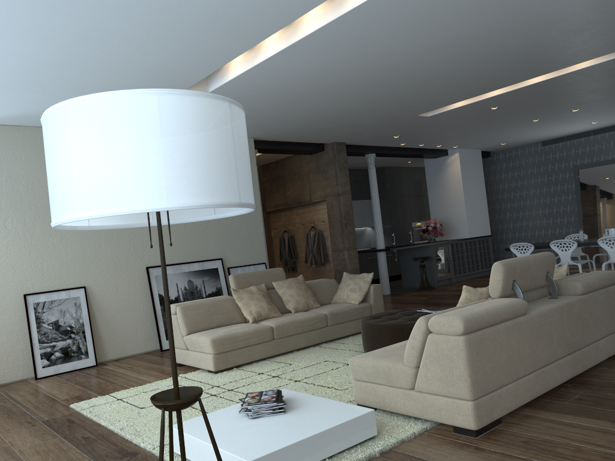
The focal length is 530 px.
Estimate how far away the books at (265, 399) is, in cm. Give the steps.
Edges: (243, 401), (282, 397)
Physical span ≈ 25.4 cm
Span in the image = √((282 - 243)² + (401 - 397)²) = 39 px
Distance from the camera = focal length × physical span / span in the image = 530 × 25.4 / 39 = 345.2 cm
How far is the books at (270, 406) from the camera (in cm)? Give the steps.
Edges: (251, 409), (287, 404)
Physical span ≈ 22.9 cm
Span in the image = √((287 - 251)² + (409 - 404)²) = 36 px
Distance from the camera = focal length × physical span / span in the image = 530 × 22.9 / 36 = 337.1 cm
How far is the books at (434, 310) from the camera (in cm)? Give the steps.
Edges: (419, 310), (443, 310)
Physical span ≈ 25.4 cm
Span in the image = 443 - 419 = 24 px
Distance from the camera = focal length × physical span / span in the image = 530 × 25.4 / 24 = 560.9 cm
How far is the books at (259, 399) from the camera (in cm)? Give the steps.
Edges: (240, 400), (282, 396)
Physical span ≈ 27.1 cm
Span in the image = √((282 - 240)² + (400 - 396)²) = 42 px
Distance from the camera = focal length × physical span / span in the image = 530 × 27.1 / 42 = 342.0 cm
